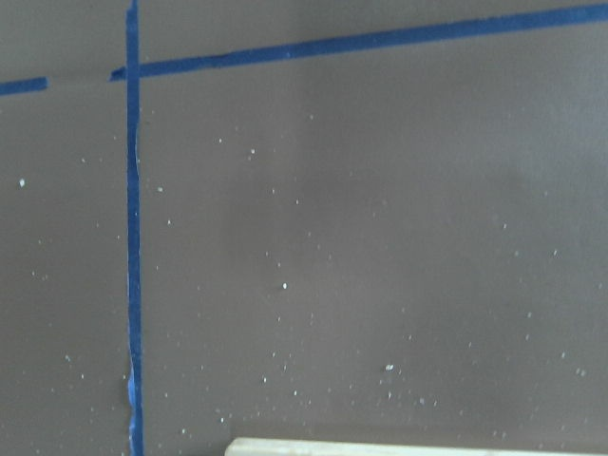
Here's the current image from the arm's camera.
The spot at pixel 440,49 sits 265mm from the camera.
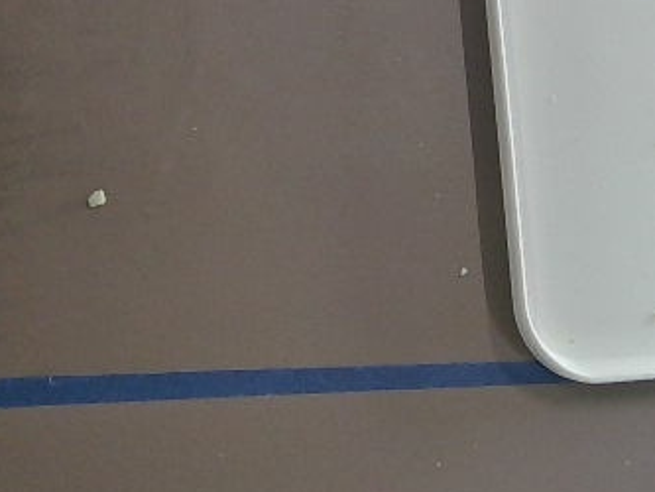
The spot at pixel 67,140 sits 329mm from the camera.
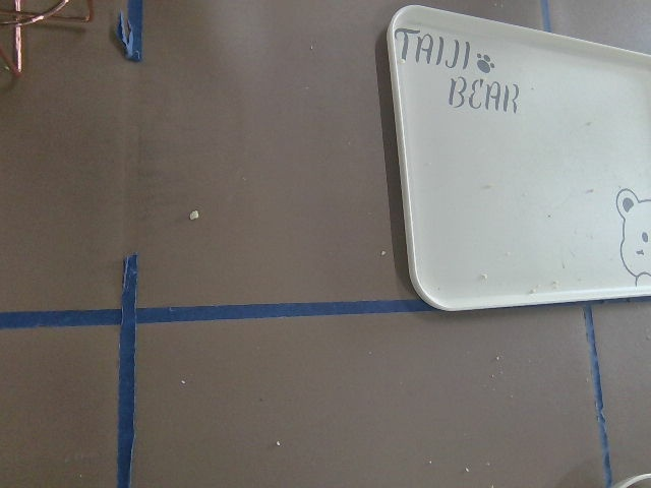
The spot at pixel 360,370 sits 351mm from the camera.
